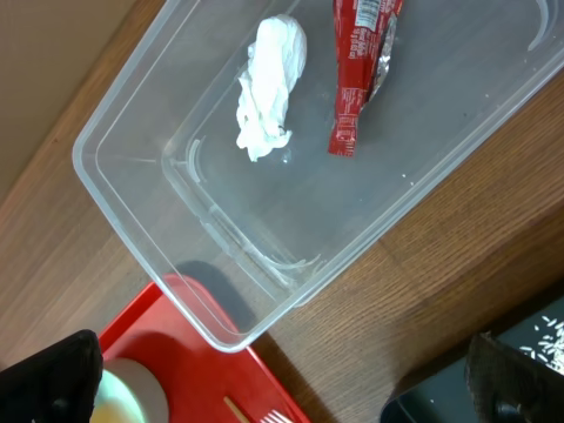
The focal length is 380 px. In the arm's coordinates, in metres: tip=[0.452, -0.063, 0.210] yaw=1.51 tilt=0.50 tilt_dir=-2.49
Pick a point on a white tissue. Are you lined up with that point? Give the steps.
White tissue: pixel (277, 52)
Going straight down, the gripper lands at: (376, 240)
Gap right in the picture ≈ -0.068 m
Gap up in the picture ≈ 0.137 m
Picture right, in the arm's axes = (cos(yaw), sin(yaw)) = (cos(1.51), sin(1.51)) = (0.061, 0.998)
Picture up, in the arm's axes = (-sin(yaw), cos(yaw)) = (-0.998, 0.061)
Move = gap right * picture right + gap up * picture up = -0.068 * (0.061, 0.998) + 0.137 * (-0.998, 0.061) = (-0.141, -0.060) m
New position = tip + move = (0.452, -0.063) + (-0.141, -0.060) = (0.311, -0.123) m
Length of the move = sqrt((-0.141)^2 + (-0.060)^2) = 0.153 m
Lined up (within 0.02 m)? 0.153 >= 0.02, so no
